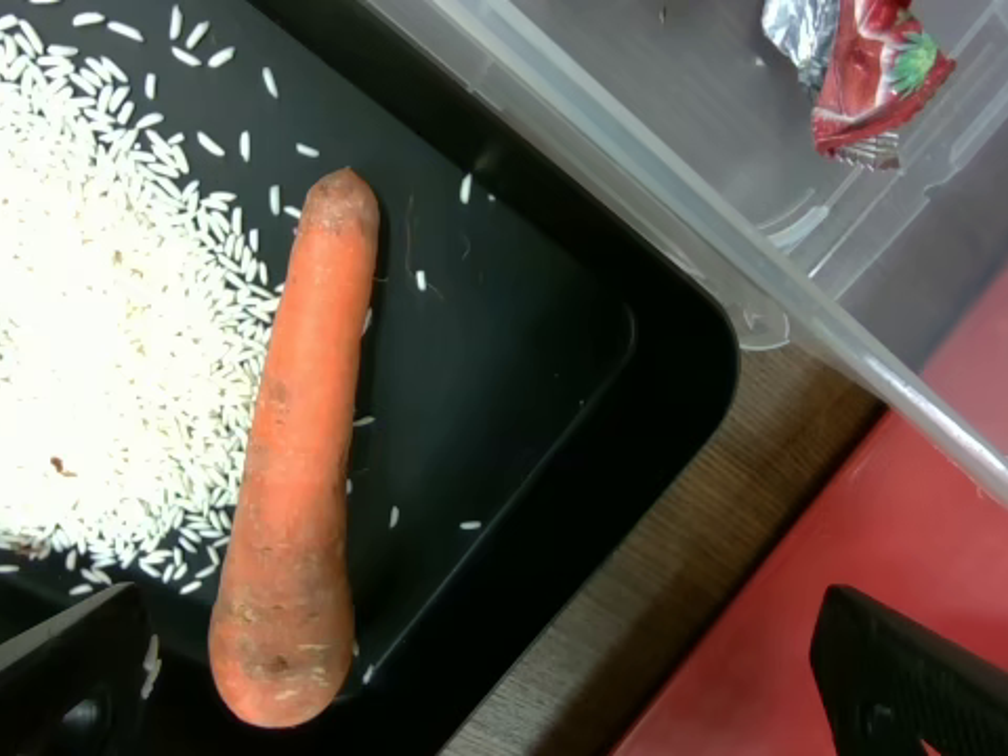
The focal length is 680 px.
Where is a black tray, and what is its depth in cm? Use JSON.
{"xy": [551, 370], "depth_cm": 19.7}
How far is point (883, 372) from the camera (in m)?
0.09
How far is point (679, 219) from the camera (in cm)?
8.4
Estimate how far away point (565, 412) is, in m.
0.20
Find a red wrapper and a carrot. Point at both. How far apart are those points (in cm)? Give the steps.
Red wrapper: pixel (891, 66), depth: about 15.7 cm
Carrot: pixel (280, 641), depth: about 17.0 cm
Difference in the image plane: about 20.1 cm
Depth difference = 17.0 - 15.7 = 1.3 cm
Total distance = sqrt(difference in the image plane^2 + depth difference^2) = sqrt(20.1^2 + 1.3^2) = 20.1 cm
